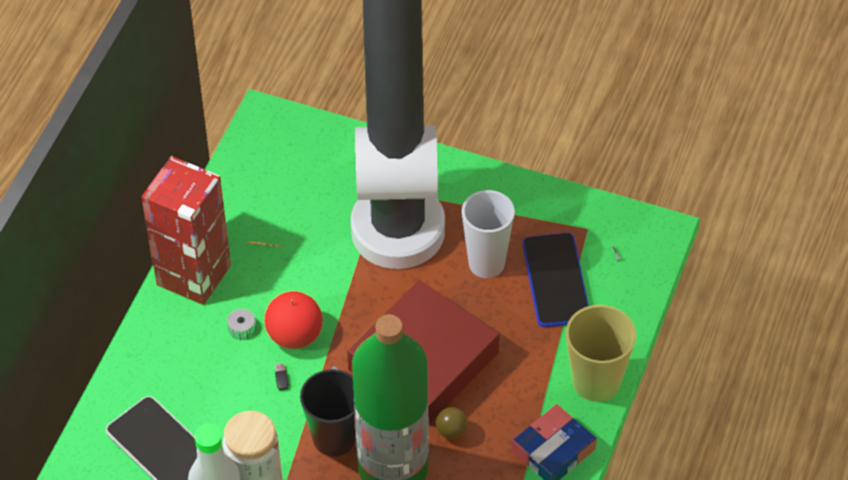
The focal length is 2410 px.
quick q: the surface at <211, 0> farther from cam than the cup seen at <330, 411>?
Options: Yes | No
Yes
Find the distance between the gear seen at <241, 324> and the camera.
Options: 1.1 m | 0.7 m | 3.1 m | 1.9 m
3.1 m
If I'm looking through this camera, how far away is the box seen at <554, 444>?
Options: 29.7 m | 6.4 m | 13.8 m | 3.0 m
3.0 m
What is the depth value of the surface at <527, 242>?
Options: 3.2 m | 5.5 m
3.2 m
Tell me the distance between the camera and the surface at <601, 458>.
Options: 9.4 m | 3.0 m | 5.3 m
3.0 m
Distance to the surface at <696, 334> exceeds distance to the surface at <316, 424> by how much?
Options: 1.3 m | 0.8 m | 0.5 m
1.3 m
